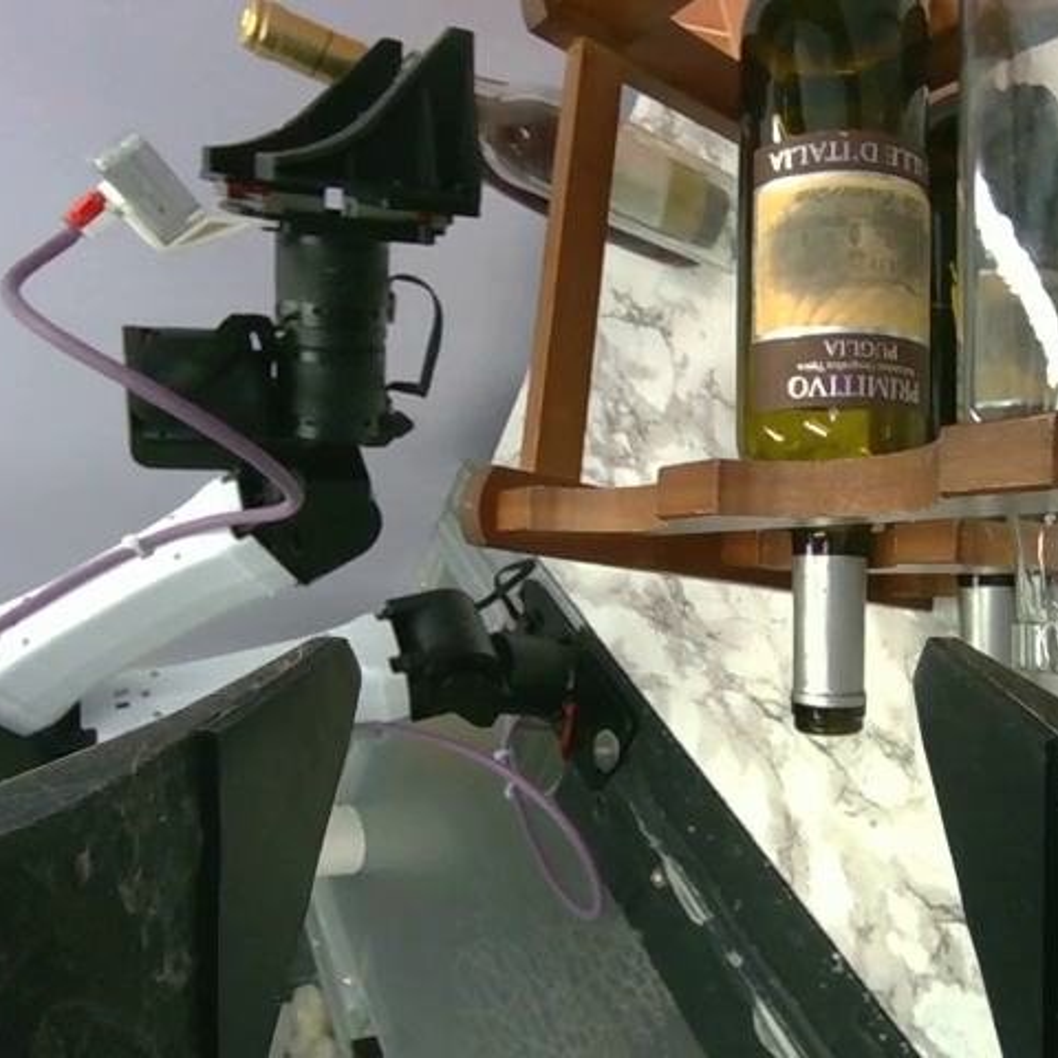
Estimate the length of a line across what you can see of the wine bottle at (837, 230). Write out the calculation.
Actual span ≈ 7.0 cm
Opposite edges: (741, 230), (929, 230)
Span in pixels = 929 - 741 = 188 px
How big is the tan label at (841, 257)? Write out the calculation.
Actual span ≈ 9.9 cm
Opposite edges: (838, 406), (845, 133)
Span in pixels = √((845 - 838)² + (406 - 133)²) = 273 px
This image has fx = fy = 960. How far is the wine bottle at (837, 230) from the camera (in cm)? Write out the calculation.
Depth = focal length · actual span / span in pixels = 960 · 7.0 / 188 = 35.7 cm
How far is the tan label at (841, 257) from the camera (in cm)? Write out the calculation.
Depth = focal length · actual span / span in pixels = 960 · 9.9 / 273 = 34.8 cm
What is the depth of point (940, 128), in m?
0.380
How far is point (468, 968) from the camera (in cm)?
81.7
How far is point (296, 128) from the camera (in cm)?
45.9
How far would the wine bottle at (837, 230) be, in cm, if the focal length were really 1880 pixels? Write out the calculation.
Depth = focal length · actual span / span in pixels = 1880 · 7.0 / 188 = 70.0 cm
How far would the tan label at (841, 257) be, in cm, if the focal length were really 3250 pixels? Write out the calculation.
Depth = focal length · actual span / span in pixels = 3250 · 9.9 / 273 = 117.9 cm
